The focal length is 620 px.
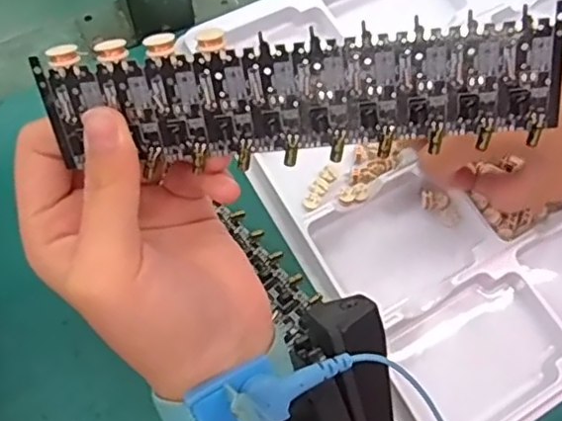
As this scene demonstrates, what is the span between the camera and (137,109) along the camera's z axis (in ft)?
0.664

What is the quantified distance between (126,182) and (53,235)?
0.038 meters

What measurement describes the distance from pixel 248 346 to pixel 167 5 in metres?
0.238

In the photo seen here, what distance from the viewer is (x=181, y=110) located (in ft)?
0.661

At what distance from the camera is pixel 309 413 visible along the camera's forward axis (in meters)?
0.231

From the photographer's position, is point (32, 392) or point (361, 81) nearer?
point (361, 81)

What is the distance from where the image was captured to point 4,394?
0.309 m

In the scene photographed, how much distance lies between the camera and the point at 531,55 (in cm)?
18.2

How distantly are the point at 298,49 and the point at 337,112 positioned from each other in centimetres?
2.4

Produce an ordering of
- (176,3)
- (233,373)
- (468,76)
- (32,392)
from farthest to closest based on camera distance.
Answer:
(176,3) → (32,392) → (233,373) → (468,76)

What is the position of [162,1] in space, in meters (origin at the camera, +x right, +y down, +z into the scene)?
(-0.071, -0.127, 0.369)

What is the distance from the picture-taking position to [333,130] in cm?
20.2

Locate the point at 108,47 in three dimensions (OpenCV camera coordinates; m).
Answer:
(-0.053, -0.050, 0.190)

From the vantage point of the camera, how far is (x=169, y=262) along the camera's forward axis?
0.210 m

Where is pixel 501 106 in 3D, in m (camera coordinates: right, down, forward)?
(0.070, -0.033, 0.192)

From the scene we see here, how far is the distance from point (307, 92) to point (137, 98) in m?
0.055

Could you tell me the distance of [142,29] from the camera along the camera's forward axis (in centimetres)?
38.1

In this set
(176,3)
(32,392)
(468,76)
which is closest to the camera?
(468,76)

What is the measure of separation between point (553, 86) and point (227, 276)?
13.0 cm

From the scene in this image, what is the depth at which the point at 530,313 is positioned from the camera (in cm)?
32.9

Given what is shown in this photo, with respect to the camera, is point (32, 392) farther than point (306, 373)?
Yes

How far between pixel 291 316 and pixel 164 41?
0.554ft
